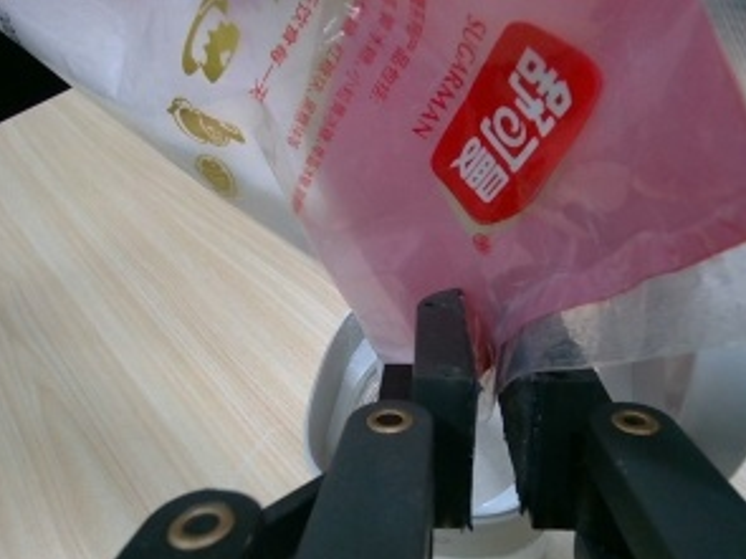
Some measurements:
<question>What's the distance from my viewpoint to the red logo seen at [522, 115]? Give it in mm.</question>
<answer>Approximately 73mm.</answer>
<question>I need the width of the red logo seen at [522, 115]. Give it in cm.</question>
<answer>Approximately 1.6cm.</answer>
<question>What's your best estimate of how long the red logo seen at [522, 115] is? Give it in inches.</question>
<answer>Approximately 1.1in.</answer>
